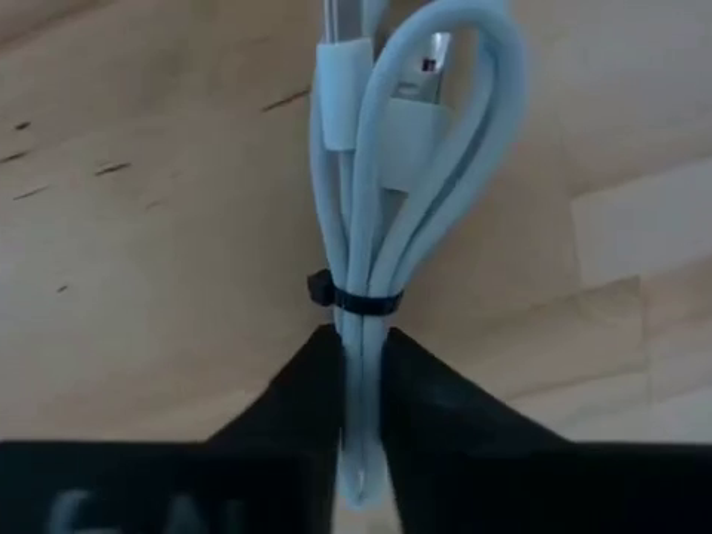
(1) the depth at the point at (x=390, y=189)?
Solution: about 8.9 cm
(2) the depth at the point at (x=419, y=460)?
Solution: about 7.5 cm
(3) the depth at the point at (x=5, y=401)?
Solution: about 10.8 cm
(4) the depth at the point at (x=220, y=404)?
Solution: about 11.2 cm
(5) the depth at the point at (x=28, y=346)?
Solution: about 10.3 cm
